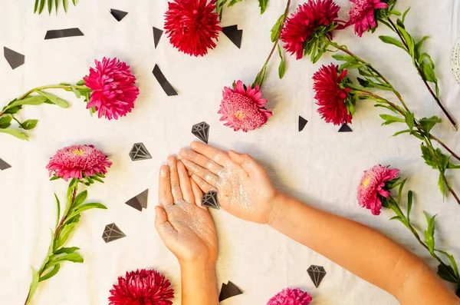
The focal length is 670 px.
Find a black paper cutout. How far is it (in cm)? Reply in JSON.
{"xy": [63, 33], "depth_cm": 96.8}
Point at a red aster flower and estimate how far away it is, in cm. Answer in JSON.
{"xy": [333, 95], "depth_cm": 93.9}
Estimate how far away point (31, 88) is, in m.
0.968
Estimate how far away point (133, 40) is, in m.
0.973
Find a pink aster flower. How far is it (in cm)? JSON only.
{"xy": [78, 162], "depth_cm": 92.4}
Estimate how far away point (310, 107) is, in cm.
98.5
